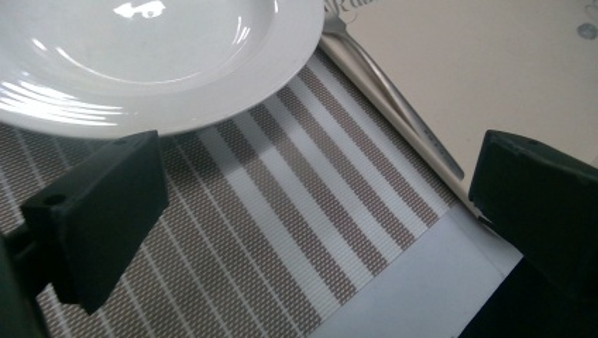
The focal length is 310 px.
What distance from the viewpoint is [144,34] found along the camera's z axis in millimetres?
191

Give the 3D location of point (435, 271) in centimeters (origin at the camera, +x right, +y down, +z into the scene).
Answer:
(7.4, 5.6, 16.6)

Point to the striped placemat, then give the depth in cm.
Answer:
(282, 211), 16.4 cm

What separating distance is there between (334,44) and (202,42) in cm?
9.3

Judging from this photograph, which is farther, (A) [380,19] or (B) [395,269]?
(A) [380,19]

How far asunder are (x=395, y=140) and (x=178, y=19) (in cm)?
16.4

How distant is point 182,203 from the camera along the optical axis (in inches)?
6.13

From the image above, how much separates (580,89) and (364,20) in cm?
19.2

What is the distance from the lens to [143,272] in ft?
0.45

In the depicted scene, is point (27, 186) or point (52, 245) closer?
point (52, 245)

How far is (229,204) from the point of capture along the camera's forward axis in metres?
0.16

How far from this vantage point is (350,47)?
22.6 cm

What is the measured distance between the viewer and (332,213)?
16.9cm

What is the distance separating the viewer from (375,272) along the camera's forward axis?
0.16 meters

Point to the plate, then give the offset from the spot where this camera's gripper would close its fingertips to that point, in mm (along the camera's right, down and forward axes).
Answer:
(143,64), offset (-98, -58, 74)

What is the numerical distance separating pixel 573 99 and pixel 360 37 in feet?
0.60

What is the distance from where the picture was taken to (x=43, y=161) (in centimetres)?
15.1

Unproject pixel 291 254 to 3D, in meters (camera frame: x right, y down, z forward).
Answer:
(-0.004, 0.043, 0.155)

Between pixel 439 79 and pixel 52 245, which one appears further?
pixel 439 79
